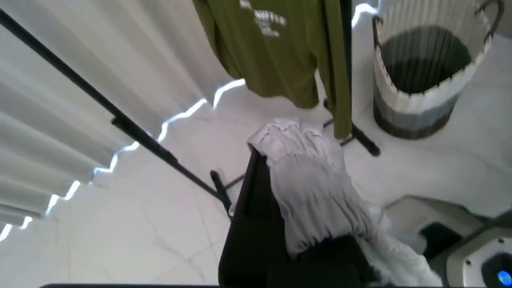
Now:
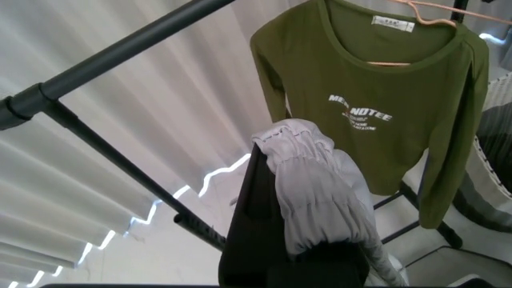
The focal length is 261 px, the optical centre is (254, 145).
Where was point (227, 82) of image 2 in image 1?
[171, 22]
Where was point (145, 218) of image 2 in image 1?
[107, 167]
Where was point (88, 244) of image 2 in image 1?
[53, 196]
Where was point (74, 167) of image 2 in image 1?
[24, 113]
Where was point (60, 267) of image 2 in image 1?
[27, 218]
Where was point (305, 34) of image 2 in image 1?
out of view
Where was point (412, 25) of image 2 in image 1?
out of view
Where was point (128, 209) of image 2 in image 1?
[90, 159]
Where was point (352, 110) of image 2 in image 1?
[255, 13]
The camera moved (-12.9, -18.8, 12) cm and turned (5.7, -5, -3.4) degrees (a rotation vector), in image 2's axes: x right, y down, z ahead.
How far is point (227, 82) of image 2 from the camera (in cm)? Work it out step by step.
Match in image 1: (171, 22)
Lens distortion: small
Corrected for the turn = (171, 22) rotated by (-5.7, 5, 3.4) degrees = (204, 51)
Shift in y = 51 − 82 = -31 px
Pixels from centre = 51 − 145 = -94 px
Depth = (focal length × move down − pixels from centre × move ahead) / shift = (261 × (-18.8) − (-94) × 12) / (-31) = (-4906.8 − (-1128)) / (-31) = -3778.8 / (-31) = 121.9 cm
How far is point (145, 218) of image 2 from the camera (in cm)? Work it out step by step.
Match in image 1: (107, 167)
Lens distortion: small
Corrected for the turn = (107, 167) rotated by (-5.7, 5, 3.4) degrees = (132, 184)
Shift in y = 184 − 218 = -34 px
Pixels from centre = 184 − 145 = 39 px
Depth = (focal length × move down − pixels from centre × move ahead) / shift = (261 × (-18.8) − 39 × 12) / (-34) = (-4906.8 − 468) / (-34) = -5374.8 / (-34) = 158.1 cm
